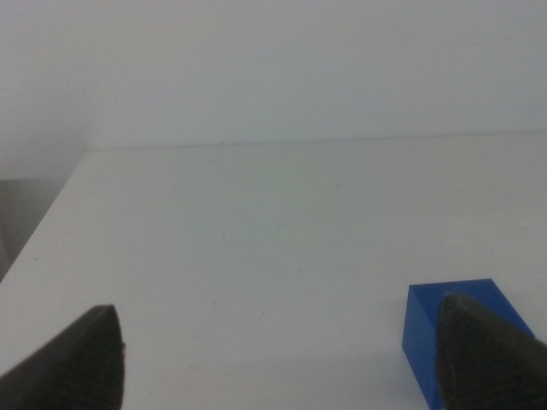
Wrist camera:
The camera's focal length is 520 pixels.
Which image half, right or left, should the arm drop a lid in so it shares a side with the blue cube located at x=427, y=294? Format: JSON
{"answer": "right"}
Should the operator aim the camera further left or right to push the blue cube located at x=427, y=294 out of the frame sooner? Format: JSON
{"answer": "left"}
